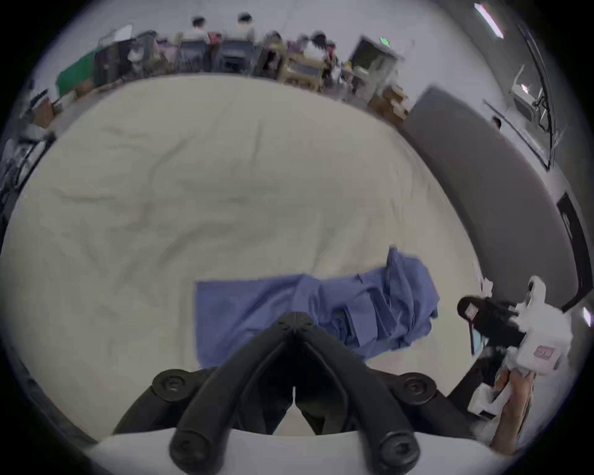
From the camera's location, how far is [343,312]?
0.169 meters

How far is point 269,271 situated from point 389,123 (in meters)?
5.572

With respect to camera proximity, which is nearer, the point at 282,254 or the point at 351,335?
the point at 351,335

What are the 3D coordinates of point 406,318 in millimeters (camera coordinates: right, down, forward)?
(136, 99, 177)

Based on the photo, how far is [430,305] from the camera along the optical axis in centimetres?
18.3

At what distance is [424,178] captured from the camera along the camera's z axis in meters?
0.641

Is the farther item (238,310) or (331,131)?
(331,131)

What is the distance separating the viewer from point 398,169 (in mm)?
552

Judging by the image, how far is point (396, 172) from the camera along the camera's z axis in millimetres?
521

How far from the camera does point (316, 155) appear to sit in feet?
1.292

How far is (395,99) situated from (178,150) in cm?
635.9

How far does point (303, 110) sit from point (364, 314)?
0.680 metres

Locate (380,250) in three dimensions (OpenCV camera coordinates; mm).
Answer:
(155, 23, 303)

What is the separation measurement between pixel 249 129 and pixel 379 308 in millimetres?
454

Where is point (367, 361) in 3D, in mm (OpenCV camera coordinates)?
(89, 156, 176)

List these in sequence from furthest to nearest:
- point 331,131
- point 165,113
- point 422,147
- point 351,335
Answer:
point 422,147 → point 331,131 → point 165,113 → point 351,335

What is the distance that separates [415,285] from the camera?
0.642 feet

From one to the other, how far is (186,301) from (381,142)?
0.856 metres

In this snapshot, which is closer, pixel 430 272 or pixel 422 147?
pixel 430 272

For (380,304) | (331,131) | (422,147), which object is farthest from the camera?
(422,147)

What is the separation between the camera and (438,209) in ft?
1.751

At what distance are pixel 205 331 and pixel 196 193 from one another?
0.647 ft

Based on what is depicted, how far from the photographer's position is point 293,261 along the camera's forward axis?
0.774ft
